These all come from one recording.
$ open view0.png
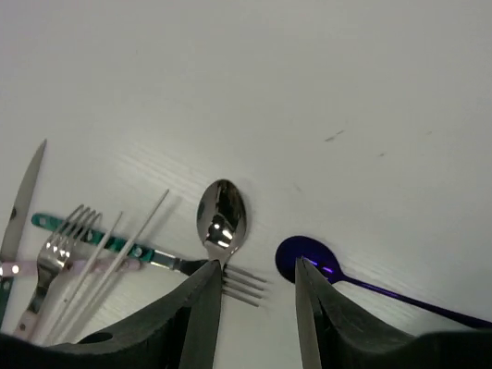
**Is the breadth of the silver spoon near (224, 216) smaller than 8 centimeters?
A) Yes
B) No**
A) Yes

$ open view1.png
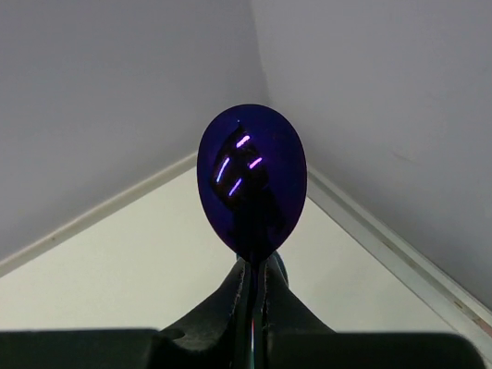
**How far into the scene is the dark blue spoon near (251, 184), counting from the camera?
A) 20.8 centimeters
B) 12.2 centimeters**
B) 12.2 centimeters

